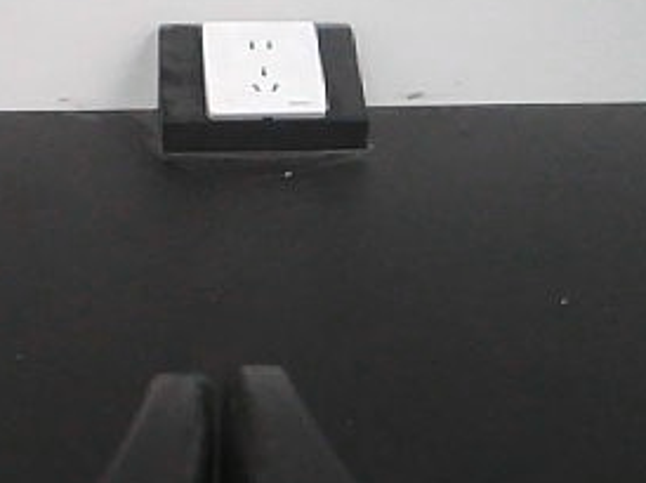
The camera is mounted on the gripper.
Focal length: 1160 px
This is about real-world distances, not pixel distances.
The direct distance between pixel (x=340, y=411) and pixel (x=486, y=128) works out to 38.7 cm.
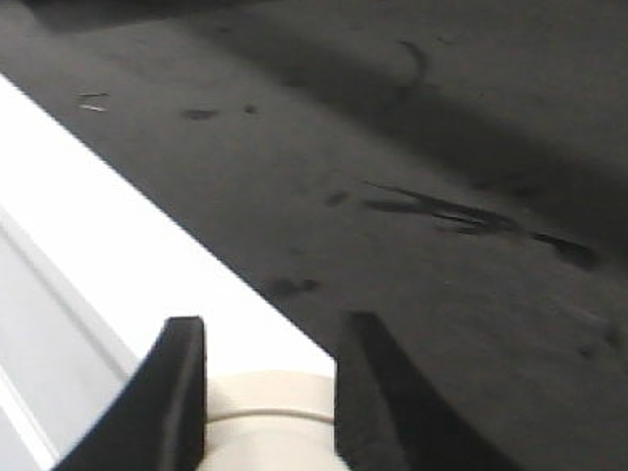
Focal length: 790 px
The direct distance between pixel (x=5, y=354) and pixel (x=591, y=63) works out to 50.9 cm.
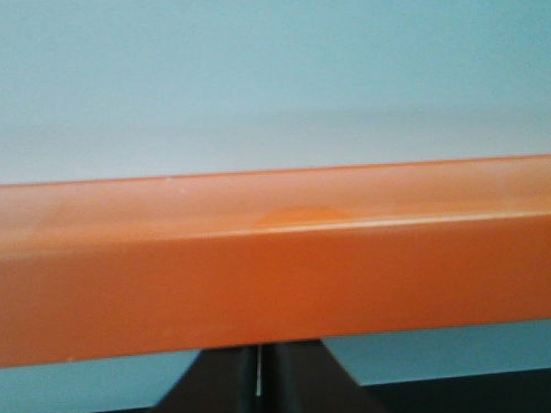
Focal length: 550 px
The direct distance between pixel (x=526, y=231) and pixel (x=307, y=45) works out to 5.1 cm.
